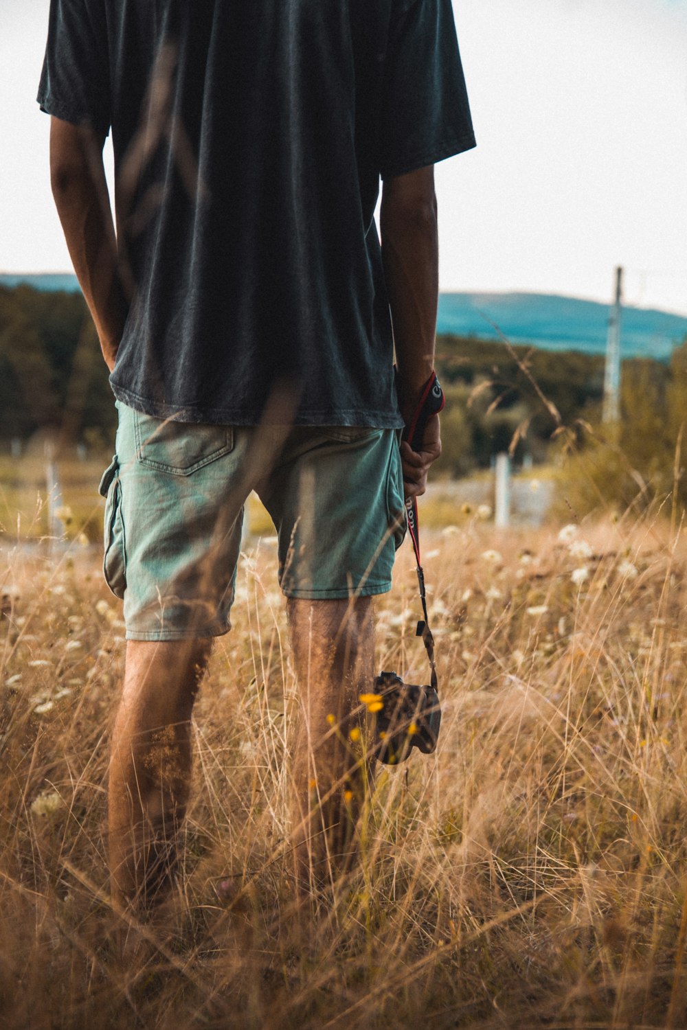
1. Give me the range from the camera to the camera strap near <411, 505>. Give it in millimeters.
About 1749 millimeters.
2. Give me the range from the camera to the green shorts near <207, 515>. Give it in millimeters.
About 1464 millimeters.
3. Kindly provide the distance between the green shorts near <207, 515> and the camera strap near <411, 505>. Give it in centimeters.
About 40.0 centimeters.
